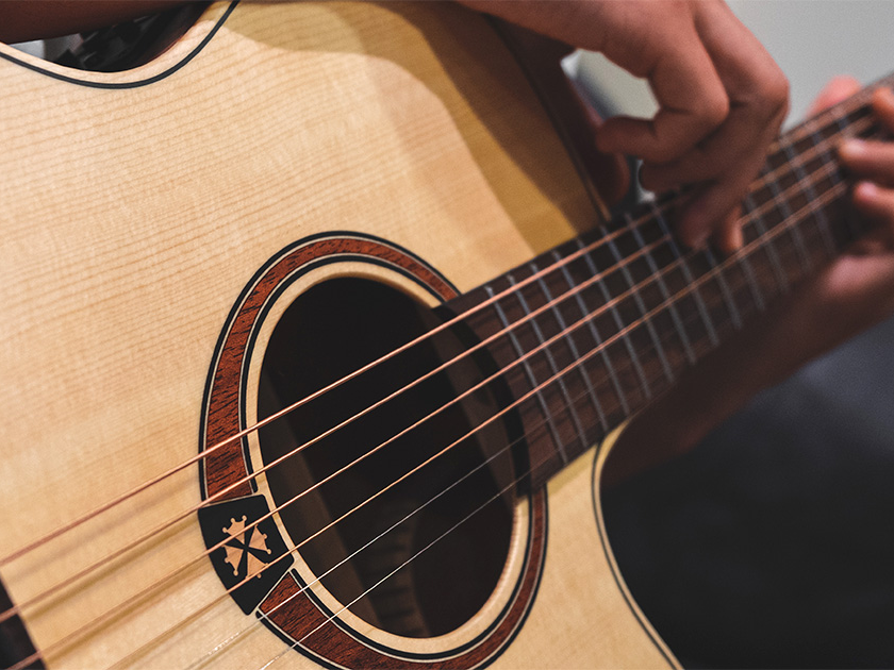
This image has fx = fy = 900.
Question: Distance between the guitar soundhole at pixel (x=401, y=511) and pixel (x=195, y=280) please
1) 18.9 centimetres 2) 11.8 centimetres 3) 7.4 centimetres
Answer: 3) 7.4 centimetres

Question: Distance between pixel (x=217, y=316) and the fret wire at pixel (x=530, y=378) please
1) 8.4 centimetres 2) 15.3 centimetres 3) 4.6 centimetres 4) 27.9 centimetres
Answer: 1) 8.4 centimetres

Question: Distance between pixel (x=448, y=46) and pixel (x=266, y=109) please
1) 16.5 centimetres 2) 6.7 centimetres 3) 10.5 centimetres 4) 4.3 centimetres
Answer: 2) 6.7 centimetres

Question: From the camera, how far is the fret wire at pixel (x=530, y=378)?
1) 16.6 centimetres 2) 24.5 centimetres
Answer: 2) 24.5 centimetres

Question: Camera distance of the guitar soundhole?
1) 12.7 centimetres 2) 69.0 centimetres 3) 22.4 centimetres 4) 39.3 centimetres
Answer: 3) 22.4 centimetres

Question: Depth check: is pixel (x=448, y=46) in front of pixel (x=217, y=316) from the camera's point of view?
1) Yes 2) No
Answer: 2) No

